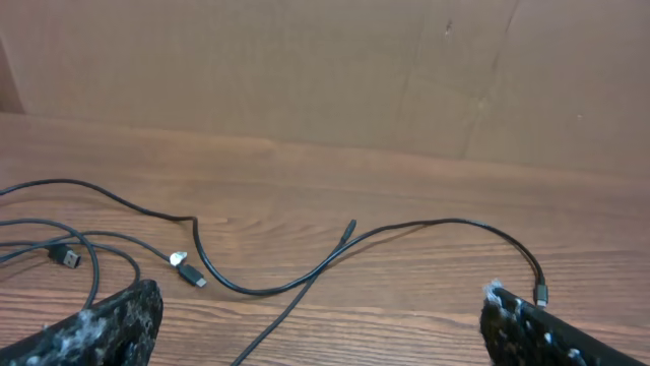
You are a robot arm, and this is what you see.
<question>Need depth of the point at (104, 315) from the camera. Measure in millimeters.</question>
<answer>The camera is 71 mm from the point at (104, 315).</answer>
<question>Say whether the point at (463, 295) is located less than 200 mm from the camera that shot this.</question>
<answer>No.</answer>
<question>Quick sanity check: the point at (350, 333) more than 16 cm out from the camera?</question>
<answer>Yes.</answer>
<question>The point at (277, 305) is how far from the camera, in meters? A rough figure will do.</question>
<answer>Somewhere near 0.30 m.</answer>
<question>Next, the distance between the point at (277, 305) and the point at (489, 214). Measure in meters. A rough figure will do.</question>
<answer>That's roughly 0.34 m.</answer>
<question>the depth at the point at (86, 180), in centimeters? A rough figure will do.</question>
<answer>About 43 cm from the camera.</answer>
